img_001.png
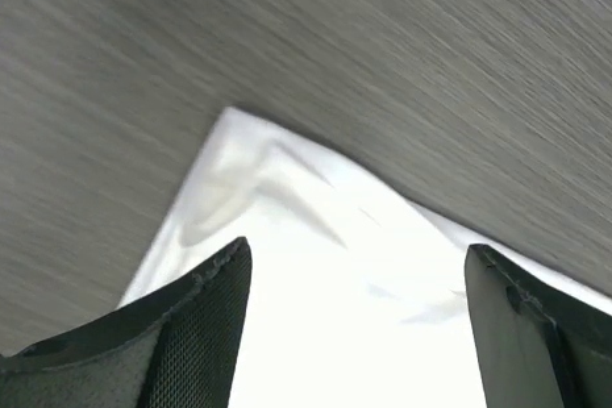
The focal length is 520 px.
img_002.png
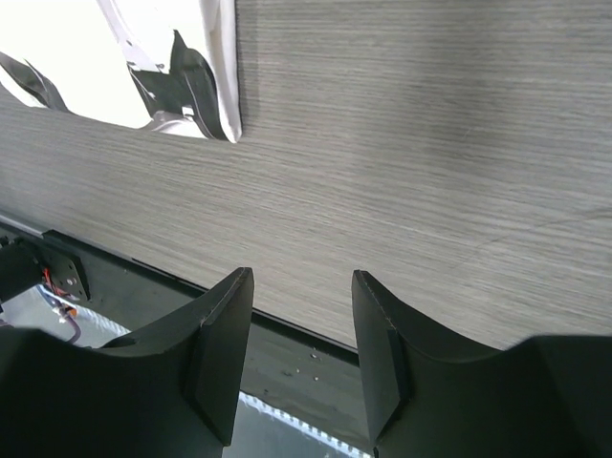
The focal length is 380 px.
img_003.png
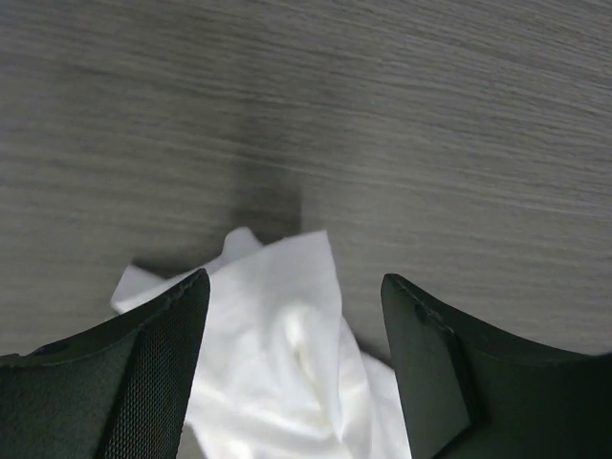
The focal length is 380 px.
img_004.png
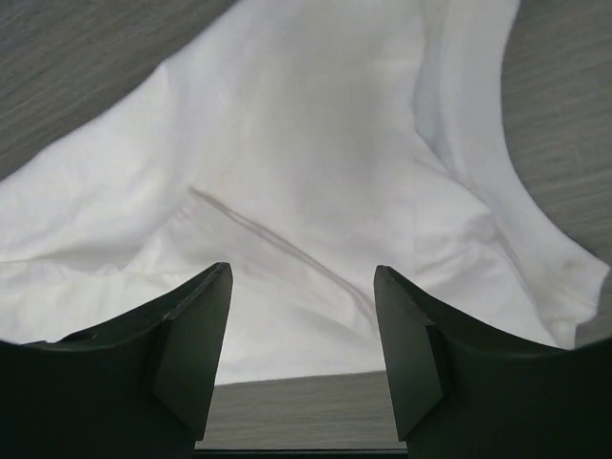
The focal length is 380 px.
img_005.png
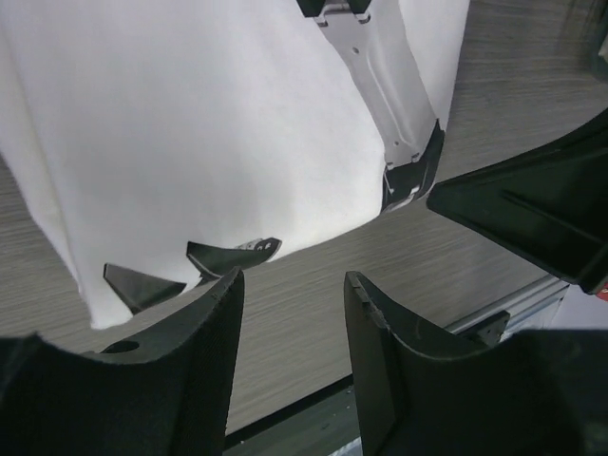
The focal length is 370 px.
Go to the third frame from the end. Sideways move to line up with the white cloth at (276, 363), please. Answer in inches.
Roughly 0.5 inches to the left.
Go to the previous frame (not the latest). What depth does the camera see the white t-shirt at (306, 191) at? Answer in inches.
Depth: 9.2 inches.
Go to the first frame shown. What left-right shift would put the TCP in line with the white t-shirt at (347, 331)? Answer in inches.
Approximately 0.4 inches to the left.
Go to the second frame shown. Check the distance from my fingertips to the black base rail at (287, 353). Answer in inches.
I'd put it at 8.1 inches.
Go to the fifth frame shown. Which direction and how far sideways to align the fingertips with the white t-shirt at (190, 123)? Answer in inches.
It's 1.6 inches to the left.
